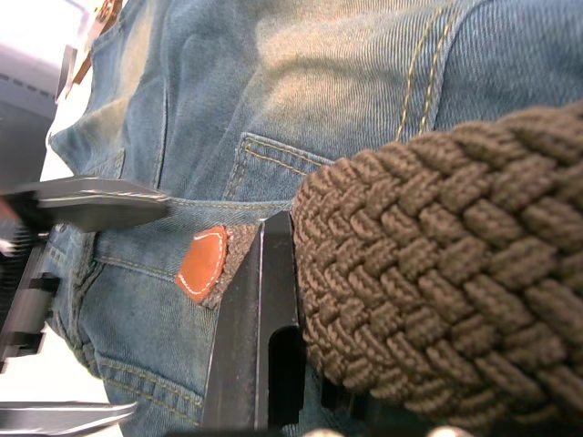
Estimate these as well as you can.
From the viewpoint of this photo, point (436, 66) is 0.10 metres away.
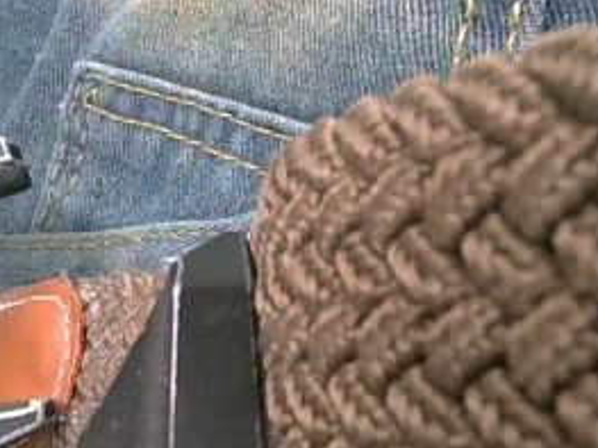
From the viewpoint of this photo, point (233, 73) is 0.13 metres away.
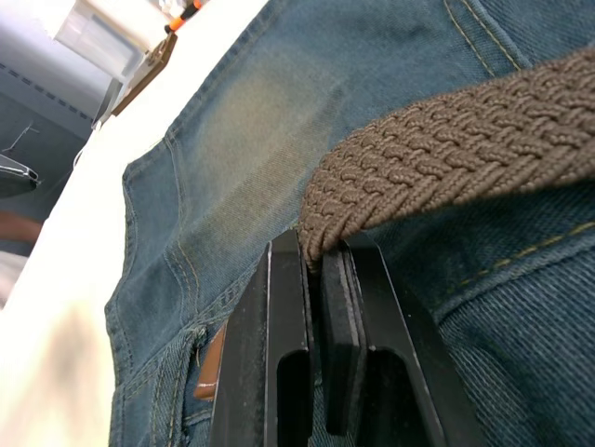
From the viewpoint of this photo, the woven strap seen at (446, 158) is 0.07 metres away.
